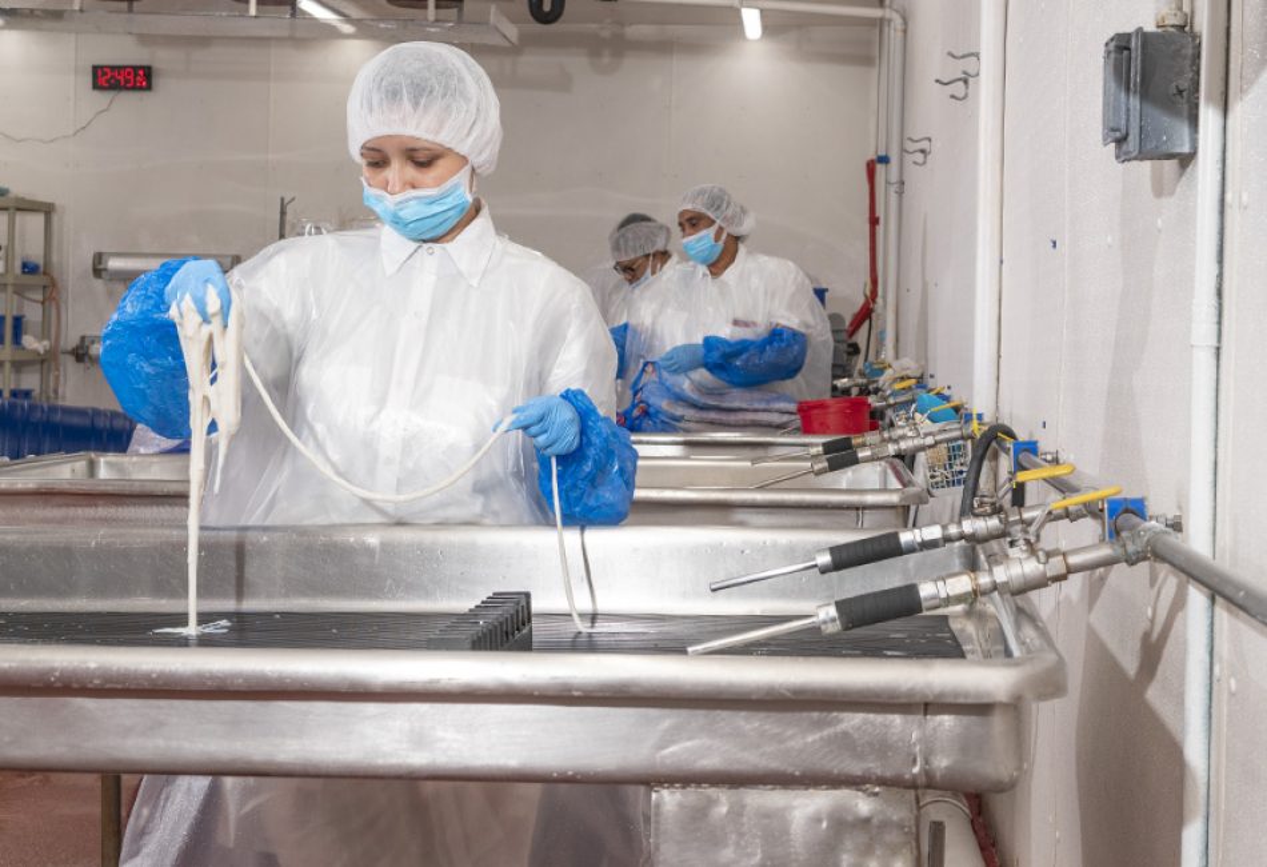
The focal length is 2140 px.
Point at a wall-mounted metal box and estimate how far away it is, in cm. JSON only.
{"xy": [1151, 94], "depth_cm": 245.6}
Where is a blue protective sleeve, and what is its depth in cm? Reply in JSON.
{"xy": [148, 356], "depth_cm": 300.5}
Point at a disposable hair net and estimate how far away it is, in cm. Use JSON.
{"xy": [427, 102], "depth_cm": 328.7}
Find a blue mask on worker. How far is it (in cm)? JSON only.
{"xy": [422, 207], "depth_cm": 328.9}
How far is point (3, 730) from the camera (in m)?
2.267
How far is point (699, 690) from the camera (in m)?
2.193
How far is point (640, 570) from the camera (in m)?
2.932
